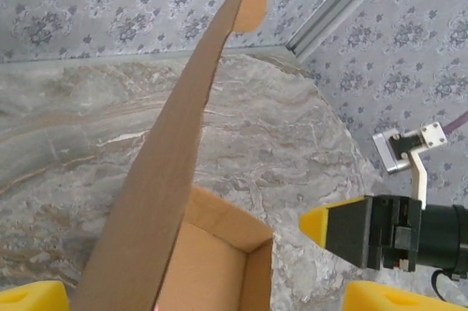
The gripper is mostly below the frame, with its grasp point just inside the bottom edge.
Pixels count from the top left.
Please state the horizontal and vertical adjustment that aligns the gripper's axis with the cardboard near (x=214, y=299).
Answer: right: 12 millimeters, then down: 217 millimeters
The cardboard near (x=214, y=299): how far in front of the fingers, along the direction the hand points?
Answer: 212 millimeters
